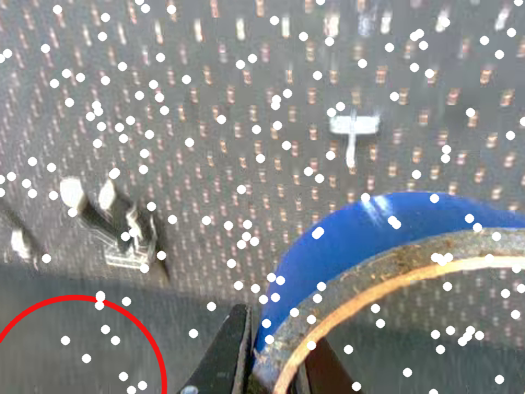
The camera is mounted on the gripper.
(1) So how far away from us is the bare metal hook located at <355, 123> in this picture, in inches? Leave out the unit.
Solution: 8.6
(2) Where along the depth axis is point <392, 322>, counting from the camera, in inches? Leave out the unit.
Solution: 13.7
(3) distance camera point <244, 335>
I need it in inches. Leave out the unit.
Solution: 3.2
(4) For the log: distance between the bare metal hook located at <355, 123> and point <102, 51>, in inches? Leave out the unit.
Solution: 6.6
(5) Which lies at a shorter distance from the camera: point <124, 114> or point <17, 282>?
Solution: point <124, 114>
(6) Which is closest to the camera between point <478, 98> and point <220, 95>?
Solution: point <478, 98>
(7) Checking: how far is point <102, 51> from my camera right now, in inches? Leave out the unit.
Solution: 9.2
